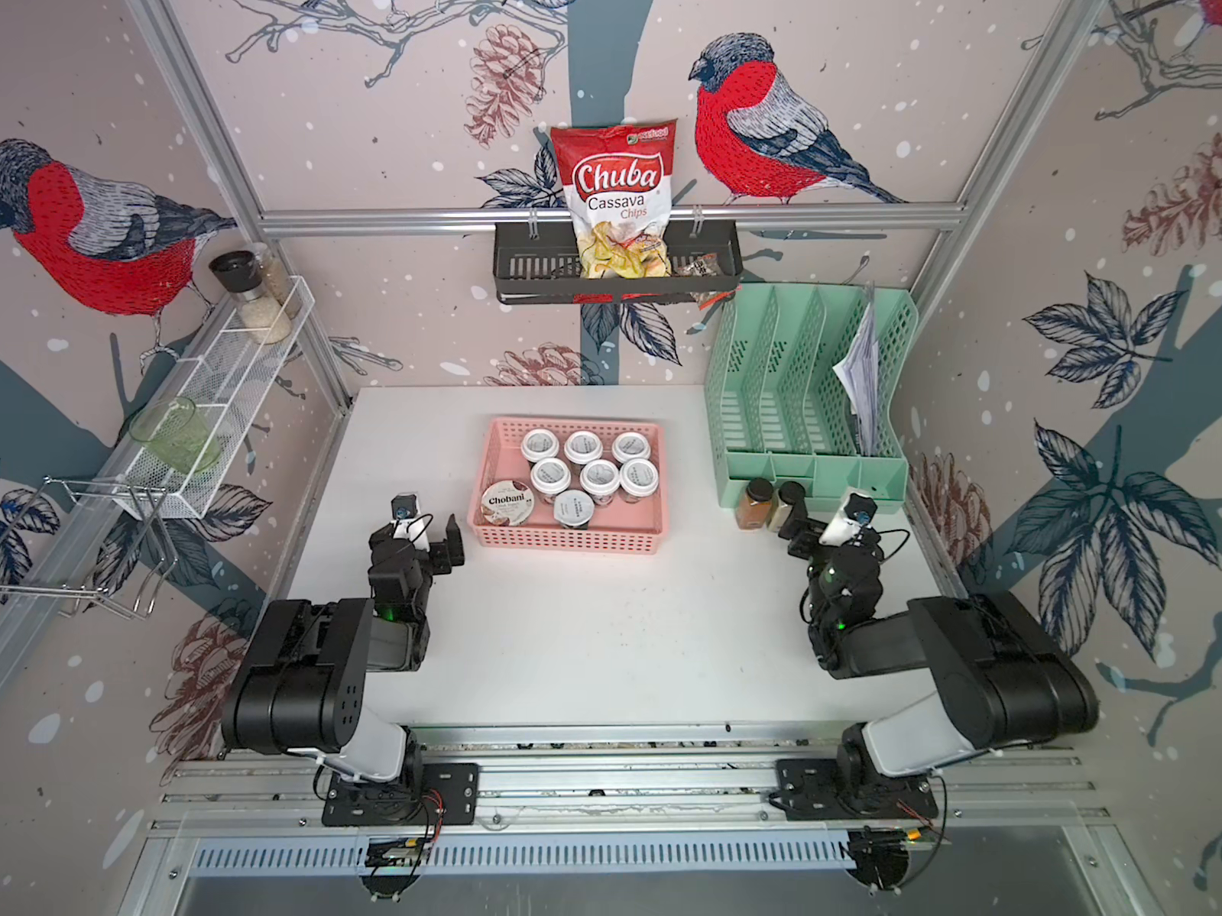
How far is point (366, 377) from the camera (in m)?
1.24
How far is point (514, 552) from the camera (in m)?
0.98
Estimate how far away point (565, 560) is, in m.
0.97
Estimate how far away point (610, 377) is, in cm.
125.0
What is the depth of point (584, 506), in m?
0.97
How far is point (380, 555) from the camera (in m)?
0.73
